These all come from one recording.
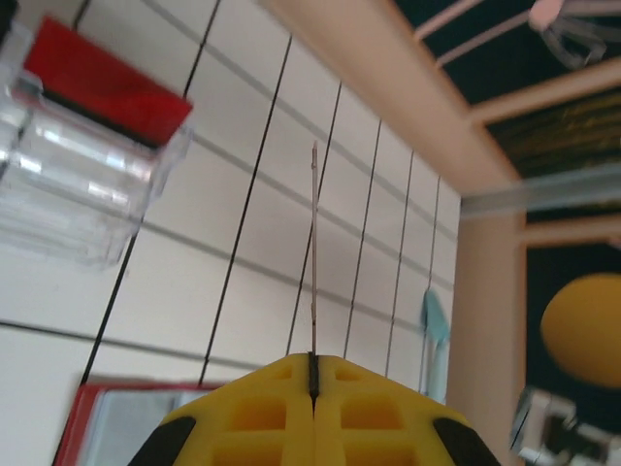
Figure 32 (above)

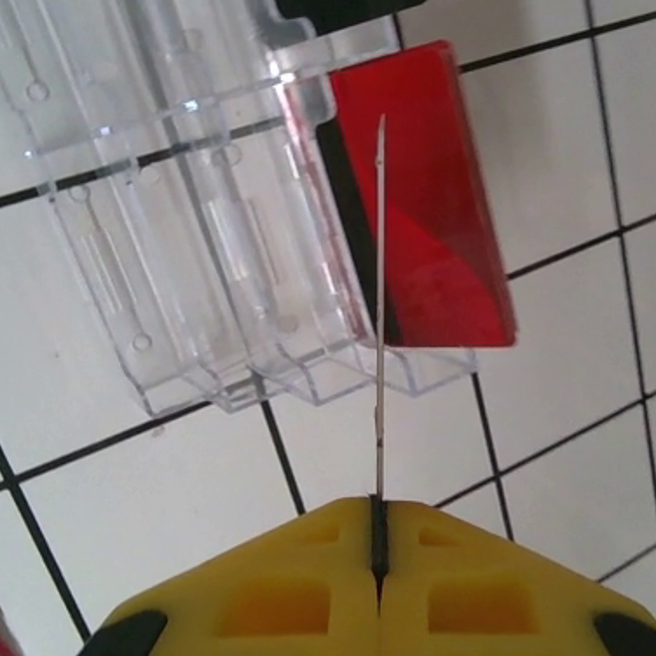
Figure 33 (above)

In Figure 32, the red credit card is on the left.
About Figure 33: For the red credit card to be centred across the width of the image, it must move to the left.
